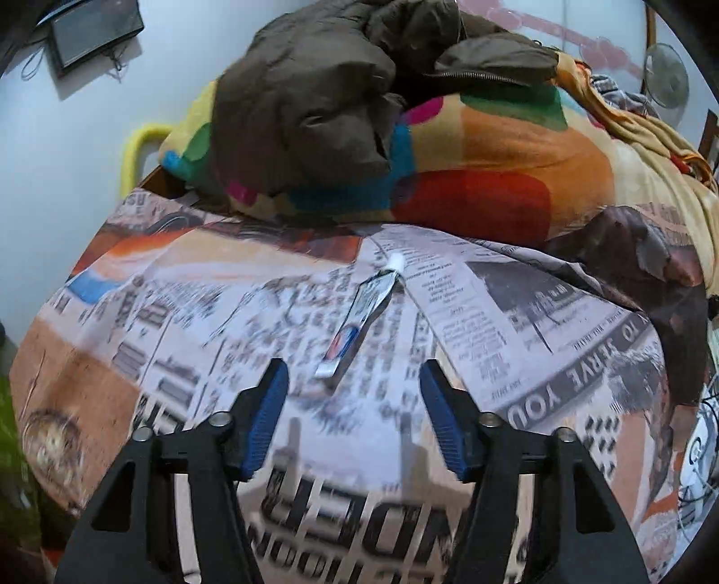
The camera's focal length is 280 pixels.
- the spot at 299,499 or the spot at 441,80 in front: The spot at 299,499.
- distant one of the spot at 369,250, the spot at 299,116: The spot at 369,250.
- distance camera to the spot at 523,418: 13.4 centimeters.
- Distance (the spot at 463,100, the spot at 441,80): 4.0 centimeters.
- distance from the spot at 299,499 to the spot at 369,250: 18.6 centimeters.
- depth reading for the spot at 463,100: 21.9 centimeters.
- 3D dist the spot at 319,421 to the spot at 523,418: 12.7 centimeters.
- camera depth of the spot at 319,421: 15.5 centimeters.
